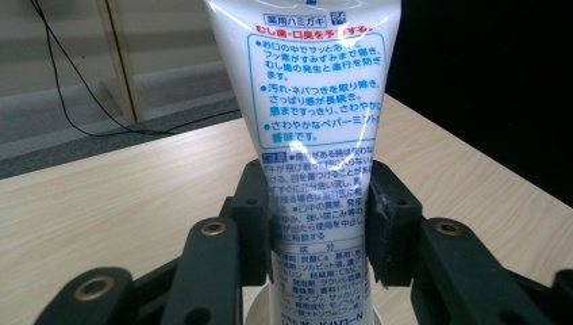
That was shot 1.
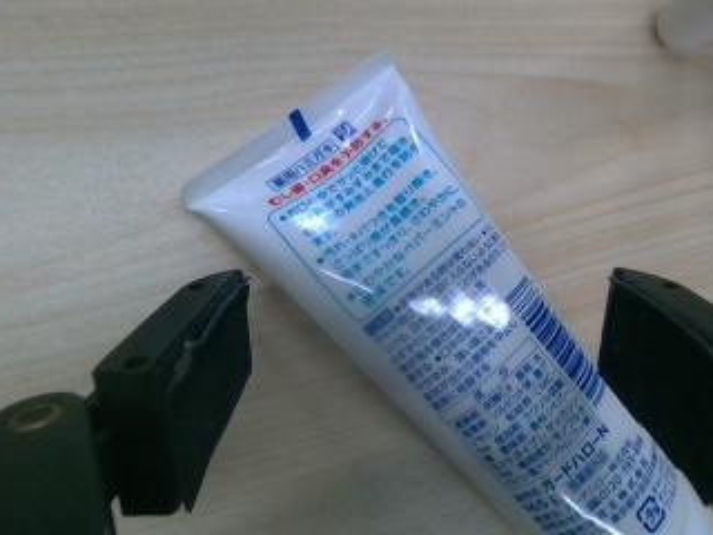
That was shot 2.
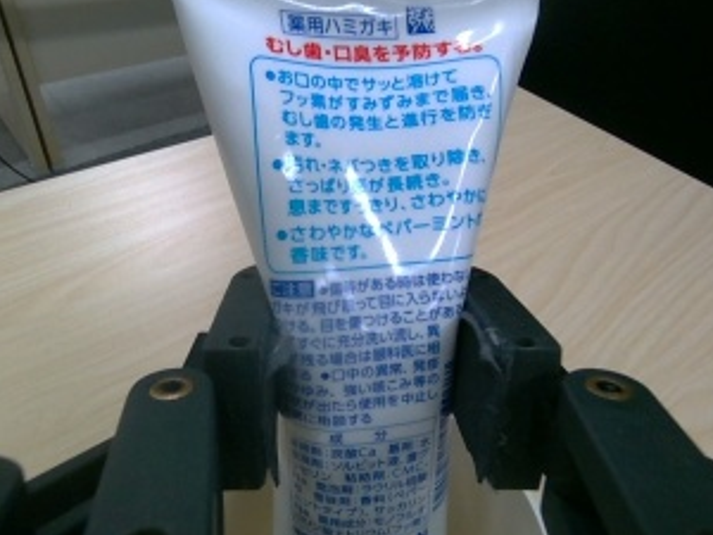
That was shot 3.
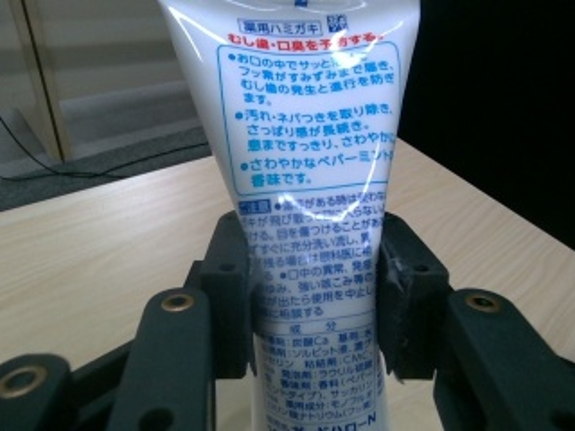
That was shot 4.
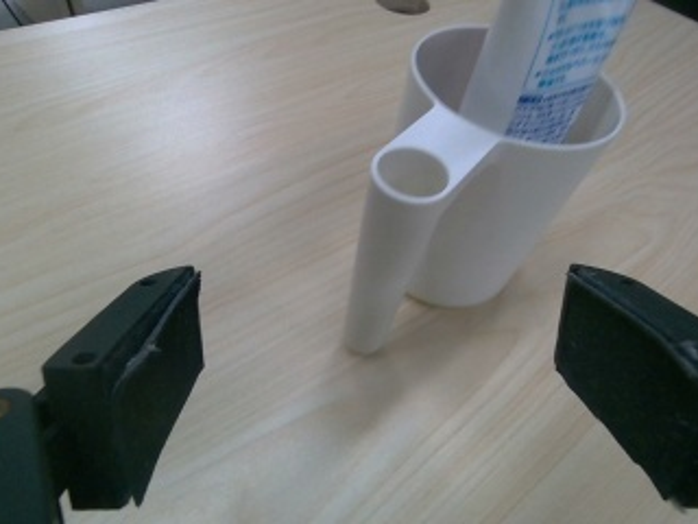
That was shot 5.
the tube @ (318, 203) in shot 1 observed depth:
8.4 cm
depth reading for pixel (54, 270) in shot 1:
24.0 cm
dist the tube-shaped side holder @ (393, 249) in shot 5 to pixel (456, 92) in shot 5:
9.5 cm
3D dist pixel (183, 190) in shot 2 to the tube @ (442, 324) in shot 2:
6.9 cm
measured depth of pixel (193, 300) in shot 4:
7.0 cm
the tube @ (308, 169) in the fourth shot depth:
8.3 cm
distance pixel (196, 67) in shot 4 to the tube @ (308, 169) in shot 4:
3.2 cm
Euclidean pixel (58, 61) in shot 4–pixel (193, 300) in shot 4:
141.1 cm
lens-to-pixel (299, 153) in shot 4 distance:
8.3 cm
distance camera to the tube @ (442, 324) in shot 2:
10.6 cm
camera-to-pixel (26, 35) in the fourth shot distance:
107.4 cm
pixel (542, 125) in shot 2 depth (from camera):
14.2 cm
